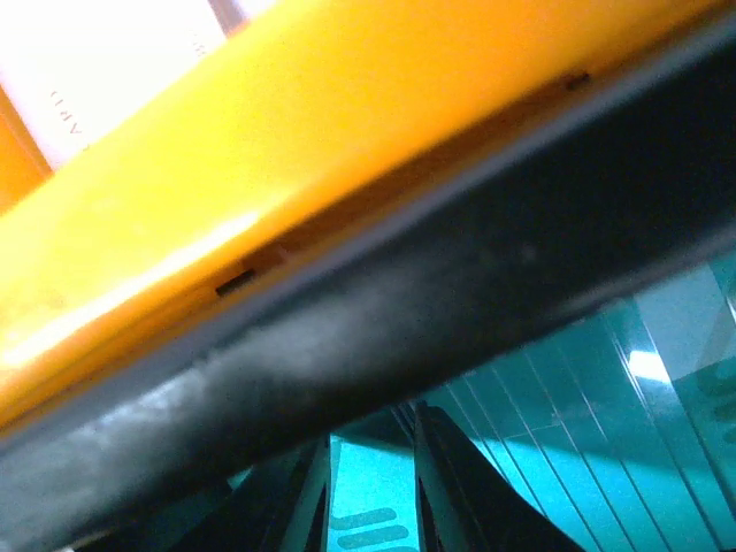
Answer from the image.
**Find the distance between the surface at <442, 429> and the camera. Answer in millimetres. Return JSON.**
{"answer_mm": 80}

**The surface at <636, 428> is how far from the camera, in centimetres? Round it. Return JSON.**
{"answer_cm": 11}

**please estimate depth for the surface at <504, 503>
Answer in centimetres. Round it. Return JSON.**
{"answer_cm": 6}

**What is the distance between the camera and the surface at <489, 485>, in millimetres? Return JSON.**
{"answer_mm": 61}

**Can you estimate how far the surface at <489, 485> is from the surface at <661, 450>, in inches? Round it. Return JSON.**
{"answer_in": 3}

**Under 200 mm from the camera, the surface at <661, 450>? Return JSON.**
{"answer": true}

